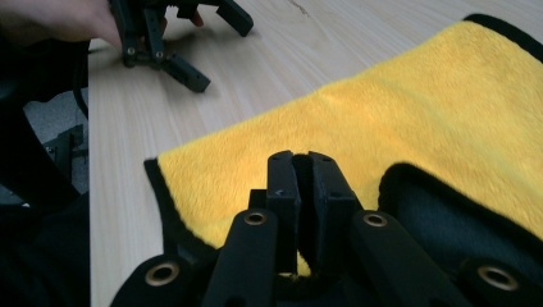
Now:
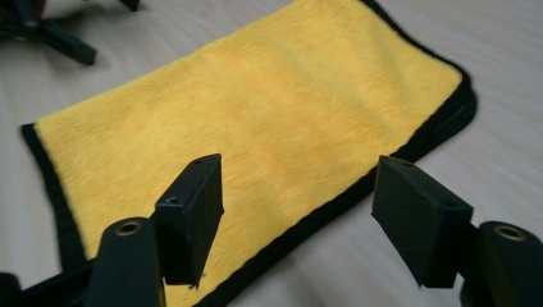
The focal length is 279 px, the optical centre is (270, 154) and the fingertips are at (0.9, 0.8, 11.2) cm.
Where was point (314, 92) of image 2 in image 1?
[464, 162]
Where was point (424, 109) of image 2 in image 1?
out of view
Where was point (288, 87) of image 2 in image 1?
[427, 149]
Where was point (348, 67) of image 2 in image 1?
[504, 133]
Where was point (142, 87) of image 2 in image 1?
[258, 127]
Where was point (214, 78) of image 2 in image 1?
[334, 125]
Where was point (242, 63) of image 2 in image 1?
[367, 110]
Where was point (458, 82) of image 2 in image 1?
out of view
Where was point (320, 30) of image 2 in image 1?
[462, 79]
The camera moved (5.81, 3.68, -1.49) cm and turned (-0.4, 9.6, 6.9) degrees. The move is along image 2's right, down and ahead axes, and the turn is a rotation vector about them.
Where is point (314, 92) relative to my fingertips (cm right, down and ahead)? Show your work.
Match in image 1: (464, 162)
Lens distortion: small
Without the rotation = (464, 162) rotated by (0.4, -9.6, -6.9) degrees = (401, 141)
Disparity in x = 401 - 314 = 87 px
Pixels from centre = 401 - 270 = 131 px
Depth = (focal length * move right - pixels from centre * move ahead) / disparity = (279 * 5.81 - 131 * (-1.49)) / 87 = (1620.99 - (-195.19)) / 87 = 1816.18 / 87 = 20.9 cm
Right of the camera = (x - centre x) * depth / focal length = (314 - 270) * 20.9 / 279 = 3.3 cm
Down from the camera = (y - centre y) * depth / focal length = (92 - 154) * 20.9 / 279 = -4.6 cm
Offset = (right, down, depth) - fingertips = (3.3, -4.6, 20.9) - (0.9, 0.8, 11.2) = (2.4, -5.4, 9.7) cm
If I closed now, would that point be between the fingertips? no
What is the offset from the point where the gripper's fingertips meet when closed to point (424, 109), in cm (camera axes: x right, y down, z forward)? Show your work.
Match in image 1: out of view, so can't triangulate
Depth ~ 20.3 cm
Right of the camera = (x - centre x) * depth / focal length = (424 - 270) * 20.3 / 279 = 11.2 cm
Down from the camera = (y - centre y) * depth / focal length = (109 - 154) * 20.3 / 279 = -3.3 cm
Offset = (right, down, depth) - fingertips = (11.2, -3.3, 20.3) - (0.9, 0.8, 11.2) = (10.3, -4.1, 9.1) cm
If I closed now, would that point be between the fingertips? no
